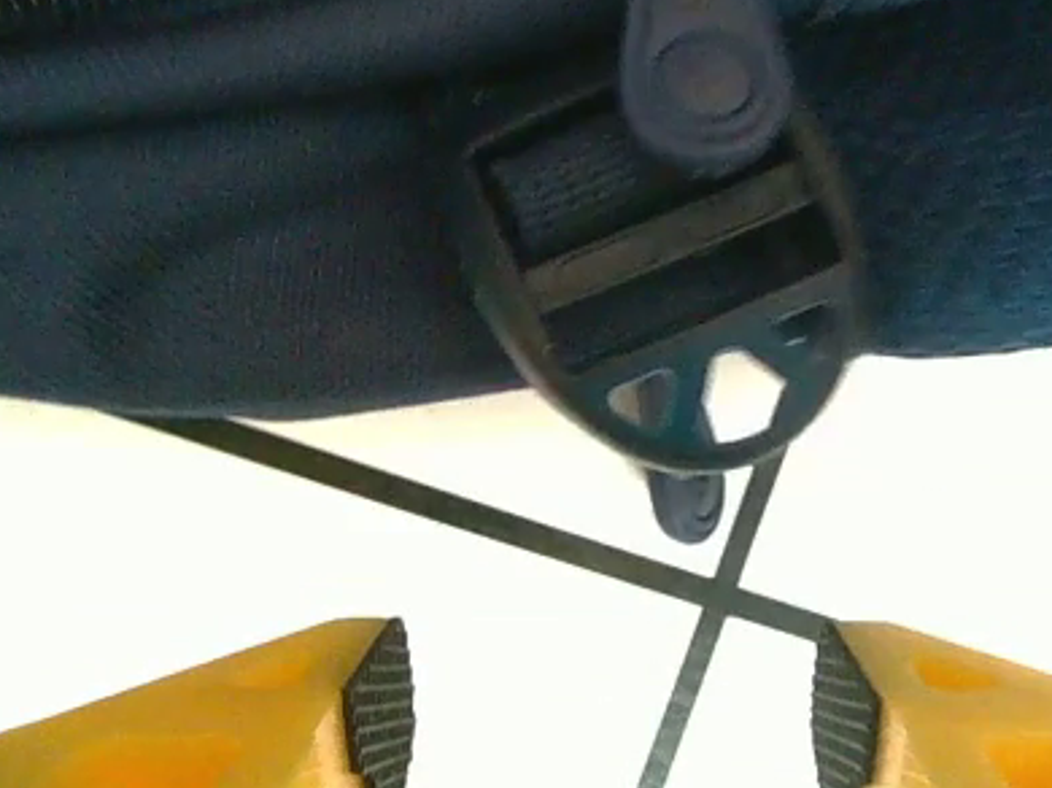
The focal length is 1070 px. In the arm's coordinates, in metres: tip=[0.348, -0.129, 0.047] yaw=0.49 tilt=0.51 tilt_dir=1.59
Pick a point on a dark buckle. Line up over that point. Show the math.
Dark buckle: at (670, 276)
Going straight down, the gripper lands at: (526, 547)
Offset right in the image ≈ 0.004 m
Offset up in the image ≈ 0.034 m
Image right, in the arm's axes = (cos(yaw), sin(yaw)) = (cos(0.49), sin(0.49)) = (0.882, 0.471)
Image up, in the arm's axes = (-sin(yaw), cos(yaw)) = (-0.471, 0.882)
Move = offset right × image right + offset up × image up = 0.004 × (0.882, 0.471) + 0.034 × (-0.471, 0.882) = (-0.012, 0.032) m
New position = tip + move = (0.348, -0.129) + (-0.012, 0.032) = (0.336, -0.097) m
Length of the move = √((-0.012)² + 0.032²) = 0.034 m
Already lined up (within 0.02 m)? 0.034 ≥ 0.02, so no
